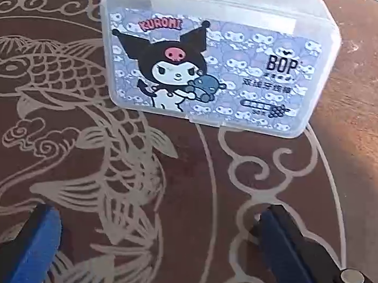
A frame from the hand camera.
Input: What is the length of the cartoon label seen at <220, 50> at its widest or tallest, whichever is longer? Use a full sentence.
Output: The physical length of the cartoon label seen at <220, 50> comes to roughly 0.081 metres.
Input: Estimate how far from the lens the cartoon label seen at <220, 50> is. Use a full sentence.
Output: From where the picture was taken, the cartoon label seen at <220, 50> is about 0.122 metres away.
